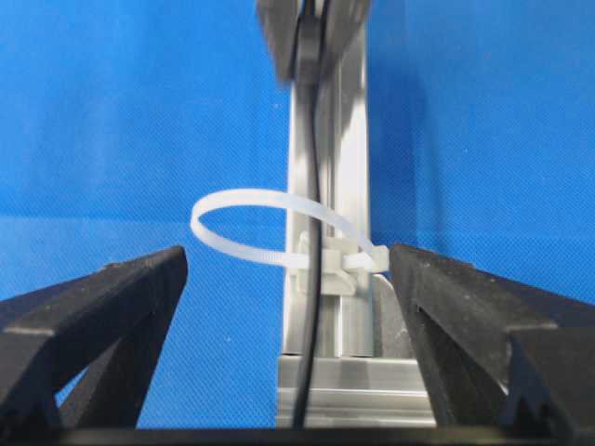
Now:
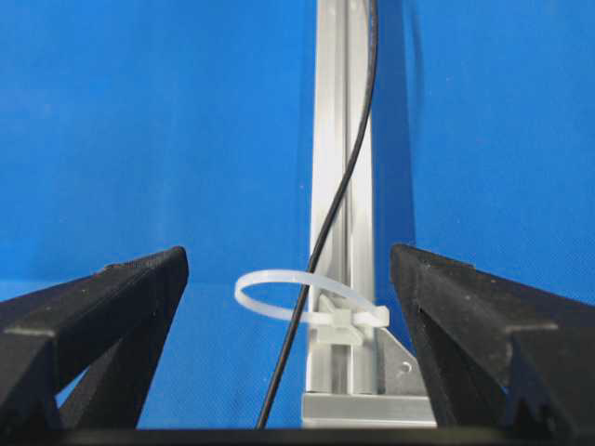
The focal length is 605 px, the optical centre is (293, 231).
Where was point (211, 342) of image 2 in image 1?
hidden
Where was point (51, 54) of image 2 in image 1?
out of view
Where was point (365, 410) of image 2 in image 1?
[357, 376]
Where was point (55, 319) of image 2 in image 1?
on the gripper
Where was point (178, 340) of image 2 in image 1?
hidden
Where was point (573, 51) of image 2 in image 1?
out of view
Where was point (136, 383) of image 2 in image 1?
on the gripper
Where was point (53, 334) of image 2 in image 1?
on the gripper
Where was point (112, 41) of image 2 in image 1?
out of view
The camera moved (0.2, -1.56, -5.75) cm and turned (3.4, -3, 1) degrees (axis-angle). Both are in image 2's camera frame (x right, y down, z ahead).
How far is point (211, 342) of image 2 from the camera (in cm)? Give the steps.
Same point in image 1: hidden, so can't triangulate
Depth ≈ 29.3 cm
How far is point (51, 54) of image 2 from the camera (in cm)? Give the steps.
Same point in image 1: out of view, so can't triangulate
Depth ≈ 39.7 cm
